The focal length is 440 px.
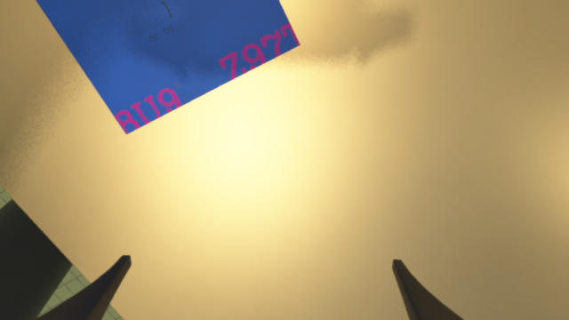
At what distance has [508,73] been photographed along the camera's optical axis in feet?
0.93

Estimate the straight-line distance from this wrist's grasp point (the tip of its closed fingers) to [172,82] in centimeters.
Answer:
14.3

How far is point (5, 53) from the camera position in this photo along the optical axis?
264 millimetres

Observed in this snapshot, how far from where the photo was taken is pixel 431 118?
0.958 ft

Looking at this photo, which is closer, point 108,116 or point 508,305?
point 108,116

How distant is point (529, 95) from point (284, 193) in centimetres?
17.5

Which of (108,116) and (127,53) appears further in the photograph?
(108,116)

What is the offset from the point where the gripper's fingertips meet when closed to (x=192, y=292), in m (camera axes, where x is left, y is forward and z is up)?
(0.061, 0.169, -0.062)

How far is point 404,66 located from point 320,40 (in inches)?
2.22

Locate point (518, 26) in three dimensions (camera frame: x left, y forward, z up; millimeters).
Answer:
(-145, 273, 83)

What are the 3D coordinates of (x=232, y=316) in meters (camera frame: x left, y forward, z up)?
(0.040, 0.343, -0.122)

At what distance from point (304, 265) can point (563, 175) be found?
195 mm

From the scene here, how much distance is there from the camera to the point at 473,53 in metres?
0.28

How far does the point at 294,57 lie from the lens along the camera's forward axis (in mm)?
273

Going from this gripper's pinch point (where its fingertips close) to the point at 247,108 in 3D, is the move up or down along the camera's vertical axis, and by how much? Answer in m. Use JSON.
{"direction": "up", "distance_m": 0.071}

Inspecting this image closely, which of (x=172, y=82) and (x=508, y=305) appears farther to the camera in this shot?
(x=508, y=305)

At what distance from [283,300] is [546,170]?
0.697ft

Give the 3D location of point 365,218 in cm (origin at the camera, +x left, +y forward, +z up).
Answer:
(-5.8, 31.7, -4.2)

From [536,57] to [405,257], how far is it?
6.40 inches

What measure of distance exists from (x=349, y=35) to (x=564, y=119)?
158mm

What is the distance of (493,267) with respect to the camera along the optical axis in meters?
0.34

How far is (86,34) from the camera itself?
0.826 ft

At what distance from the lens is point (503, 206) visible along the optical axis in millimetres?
319

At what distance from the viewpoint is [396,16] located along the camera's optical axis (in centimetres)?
26.7

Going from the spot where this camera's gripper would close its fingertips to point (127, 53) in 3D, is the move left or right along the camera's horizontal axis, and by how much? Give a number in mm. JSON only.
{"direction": "left", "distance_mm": 83}
